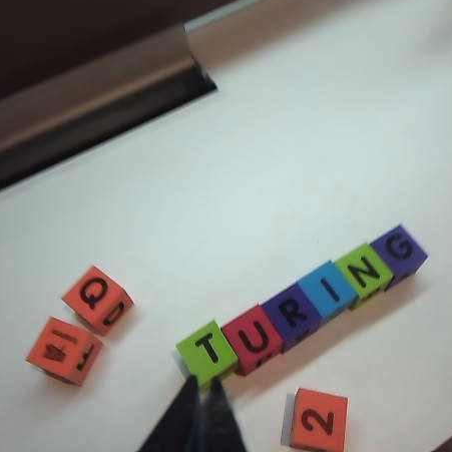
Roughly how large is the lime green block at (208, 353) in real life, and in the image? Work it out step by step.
True span ≈ 5.0 cm
Edge pixels: (187, 367), (228, 341)
Span in the image = √((228 - 187)² + (367 - 341)²) = 49 px
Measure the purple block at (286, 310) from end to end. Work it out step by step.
True span ≈ 5.4 cm
Edge pixels: (277, 295), (304, 337)
Span in the image = √((304 - 277)² + (337 - 295)²) = 50 px
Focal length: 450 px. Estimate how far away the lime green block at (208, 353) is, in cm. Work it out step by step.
Depth = focal length · true span / span in the image = 450 · 5.0 / 49 = 45.9 cm
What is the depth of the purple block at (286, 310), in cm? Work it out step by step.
Depth = focal length · true span / span in the image = 450 · 5.4 / 50 = 48.6 cm
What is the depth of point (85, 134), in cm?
68.9
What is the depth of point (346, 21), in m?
0.790
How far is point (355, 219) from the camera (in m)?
0.612
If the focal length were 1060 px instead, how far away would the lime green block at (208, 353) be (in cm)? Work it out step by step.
Depth = focal length · true span / span in the image = 1060 · 5.0 / 49 = 108.2 cm
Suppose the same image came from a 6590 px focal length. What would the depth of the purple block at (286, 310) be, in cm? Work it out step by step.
Depth = focal length · true span / span in the image = 6590 · 5.4 / 50 = 711.7 cm
